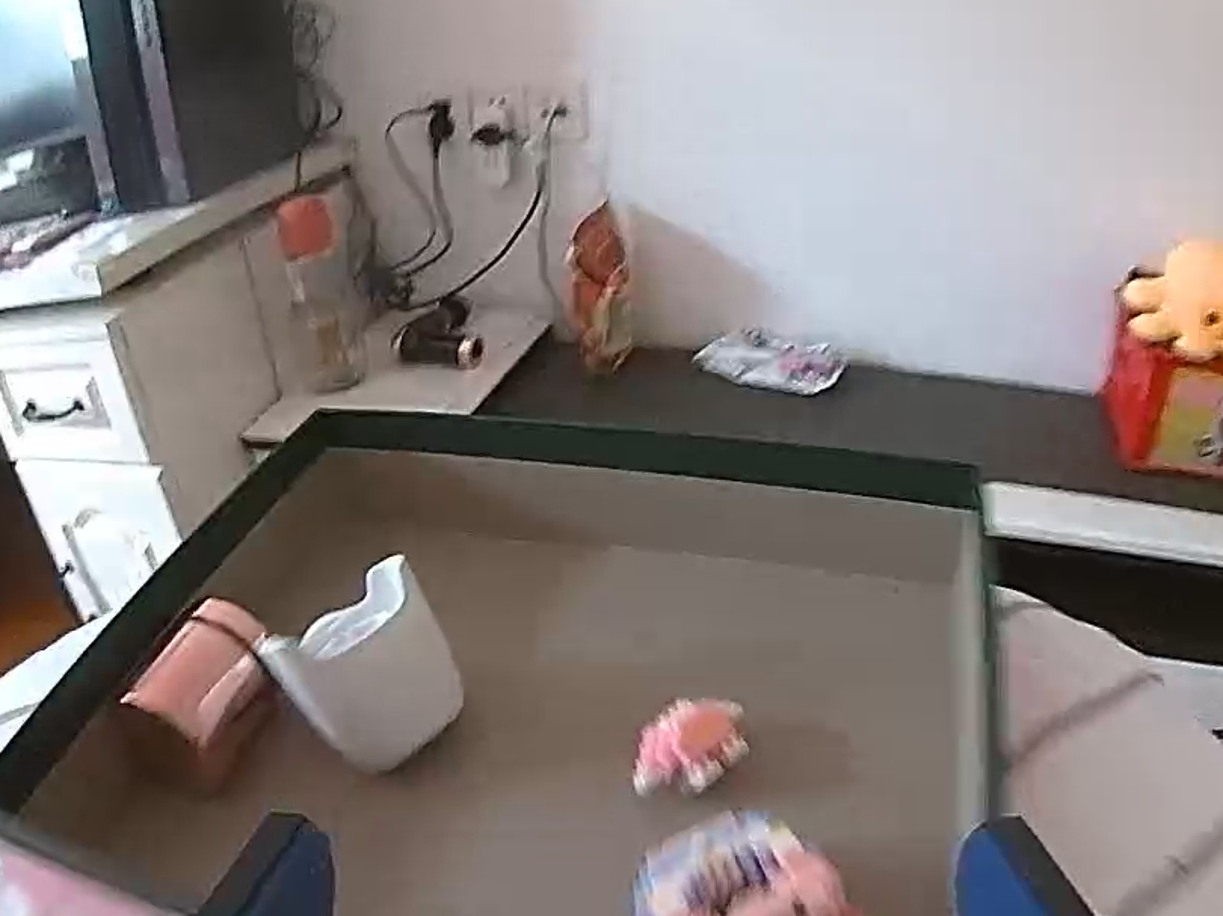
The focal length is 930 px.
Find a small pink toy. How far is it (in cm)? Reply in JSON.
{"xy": [692, 746], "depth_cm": 27.5}
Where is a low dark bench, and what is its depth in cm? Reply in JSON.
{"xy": [961, 421], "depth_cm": 111.1}
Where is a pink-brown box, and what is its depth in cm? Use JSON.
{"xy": [198, 693], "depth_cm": 27.4}
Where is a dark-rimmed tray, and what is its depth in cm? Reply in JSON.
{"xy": [659, 451], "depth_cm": 35.9}
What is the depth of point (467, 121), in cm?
118.3
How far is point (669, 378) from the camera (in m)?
1.23
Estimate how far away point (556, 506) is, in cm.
38.3
